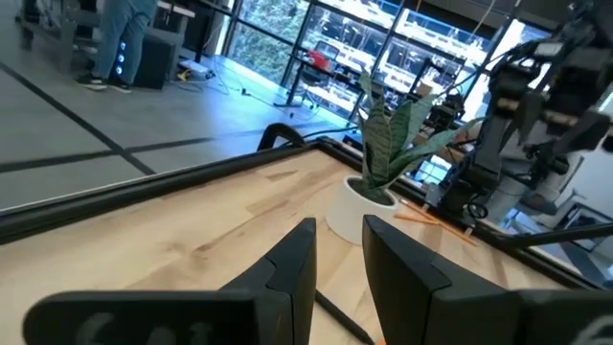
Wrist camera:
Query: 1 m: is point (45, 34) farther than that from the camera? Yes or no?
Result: yes
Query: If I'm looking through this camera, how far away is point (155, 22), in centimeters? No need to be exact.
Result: roughly 338 cm
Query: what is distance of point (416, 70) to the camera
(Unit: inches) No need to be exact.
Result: roughly 169 in
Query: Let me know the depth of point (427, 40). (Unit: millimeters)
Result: roughly 4150 mm
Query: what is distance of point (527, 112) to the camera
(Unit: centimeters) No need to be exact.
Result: roughly 44 cm
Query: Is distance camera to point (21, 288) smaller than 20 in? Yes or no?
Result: yes
